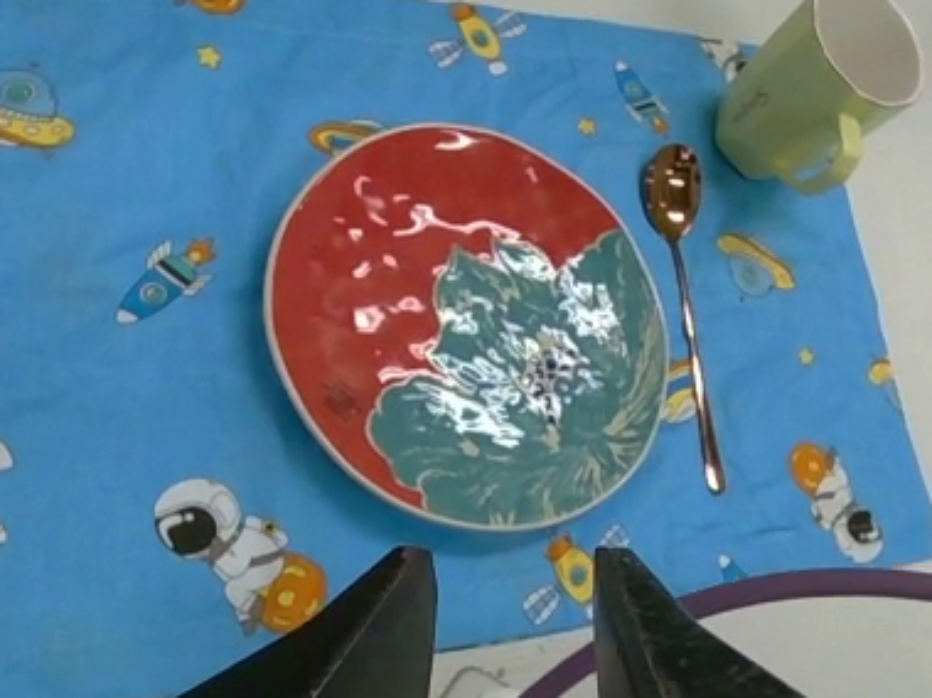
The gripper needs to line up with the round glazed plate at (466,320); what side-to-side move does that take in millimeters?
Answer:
34 left
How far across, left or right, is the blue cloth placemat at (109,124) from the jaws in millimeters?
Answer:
196 left
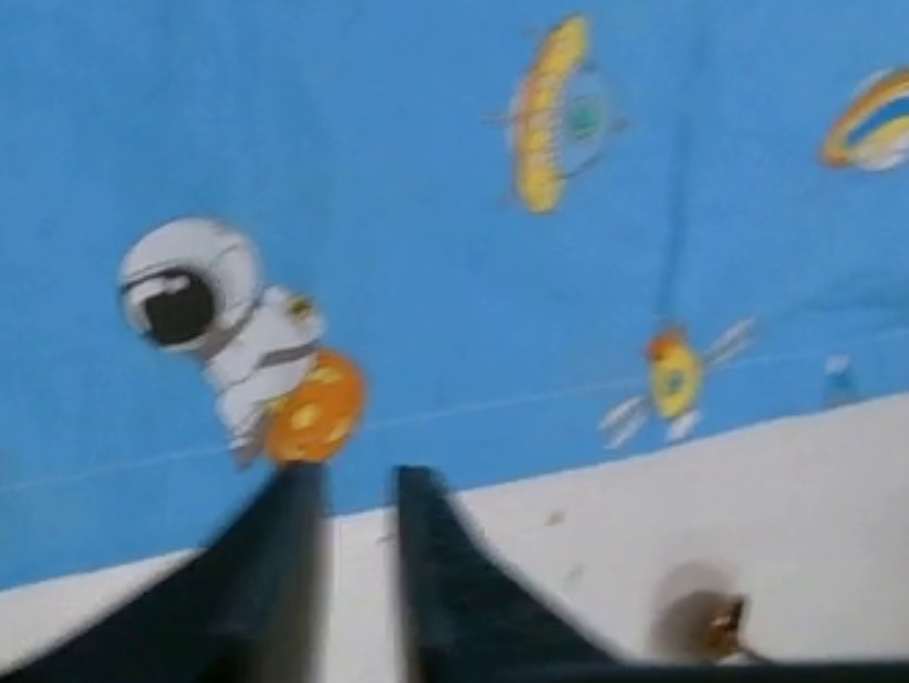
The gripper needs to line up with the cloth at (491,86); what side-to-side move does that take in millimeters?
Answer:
34 right
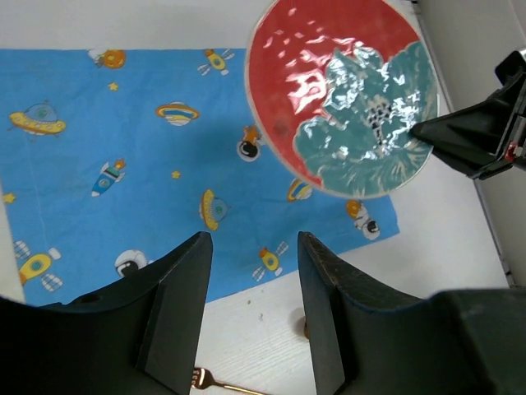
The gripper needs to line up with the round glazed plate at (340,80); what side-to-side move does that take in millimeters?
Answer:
82 right
